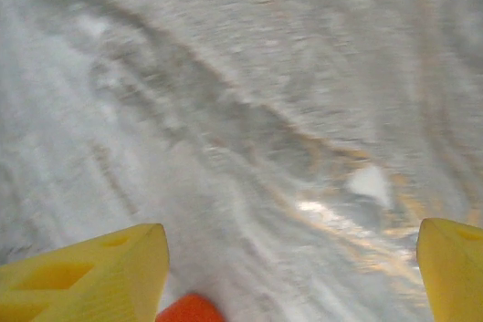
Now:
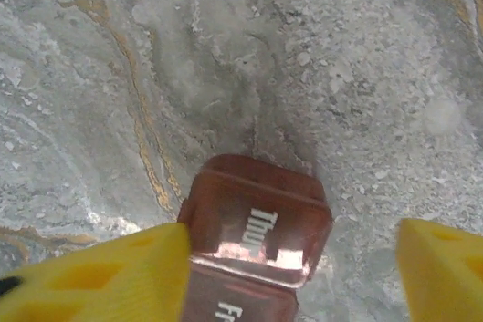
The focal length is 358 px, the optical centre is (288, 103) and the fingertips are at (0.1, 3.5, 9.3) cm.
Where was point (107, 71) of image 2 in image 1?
[405, 21]
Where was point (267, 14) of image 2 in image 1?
out of view
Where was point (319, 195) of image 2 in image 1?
out of view
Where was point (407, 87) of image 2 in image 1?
out of view
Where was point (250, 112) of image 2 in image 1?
out of view
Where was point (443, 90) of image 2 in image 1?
out of view
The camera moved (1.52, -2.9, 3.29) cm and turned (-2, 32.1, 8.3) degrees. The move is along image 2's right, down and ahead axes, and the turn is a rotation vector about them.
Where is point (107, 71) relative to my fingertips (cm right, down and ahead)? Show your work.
In image 1: (405, 21)
Lens distortion: small
Without the rotation = (405, 21) rotated by (2, -32.1, -8.3) degrees = (185, 7)
Parallax in x = 185 - 107 = 78 px
Pixels from centre = 185 - 288 = -103 px
Depth = (focal length * move right - pixels from centre * move ahead) / parallax = (358 * 1.52 - (-103) * 3.29) / 78 = (544.16 - (-338.87)) / 78 = 883.03 / 78 = 11.3 cm
Right of the camera = (x - centre x) * depth / focal length = (107 - 288) * 11.3 / 358 = -5.7 cm
Down from the camera = (y - centre y) * depth / focal length = (71 - 103) * 11.3 / 358 = -1.0 cm
From the fingertips = (right, down, depth) - fingertips = (-5.7, -1.0, 11.3) - (0.1, 3.5, 9.3) = (-5.8, -4.5, 2.0) cm
Between the fingers? no
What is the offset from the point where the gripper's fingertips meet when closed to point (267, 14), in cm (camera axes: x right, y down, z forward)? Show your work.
In image 1: out of view, so can't triangulate
Depth by eye ≈ 10.8 cm
Right of the camera = (x - centre x) * depth / focal length = (267 - 288) * 10.8 / 358 = -0.6 cm
Down from the camera = (y - centre y) * depth / focal length = (14 - 103) * 10.8 / 358 = -2.7 cm
From the fingertips = (right, down, depth) - fingertips = (-0.6, -2.7, 10.8) - (0.1, 3.5, 9.3) = (-0.7, -6.2, 1.5) cm
Between the fingers? no
